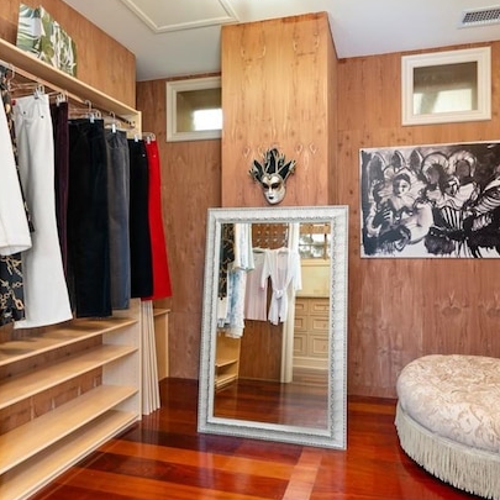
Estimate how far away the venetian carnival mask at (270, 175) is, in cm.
243.2
